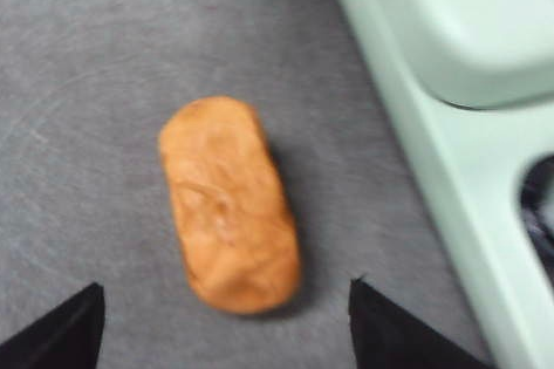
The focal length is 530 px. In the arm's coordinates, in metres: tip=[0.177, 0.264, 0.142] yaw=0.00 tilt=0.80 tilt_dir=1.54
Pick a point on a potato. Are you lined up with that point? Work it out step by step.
Potato: at (230, 205)
Going straight down, the gripper lands at: (216, 354)
Error right in the image: about 0.004 m
Error up in the image: about 0.051 m
Image right, in the arm's axes = (cos(yaw), sin(yaw)) = (cos(0.00), sin(0.00)) = (1.000, 0.000)
Image up, in the arm's axes = (-sin(yaw), cos(yaw)) = (0.000, 1.000)
Move = error right * image right + error up * image up = 0.004 * (1.000, 0.000) + 0.051 * (0.000, 1.000) = (0.004, 0.051) m
Goal = tip + move = (0.177, 0.264) + (0.004, 0.051) = (0.181, 0.315) m
Distance to move = sqrt(0.004^2 + 0.051^2) = 0.051 m
Lined up (within 0.02 m)? 0.051 >= 0.02, so no
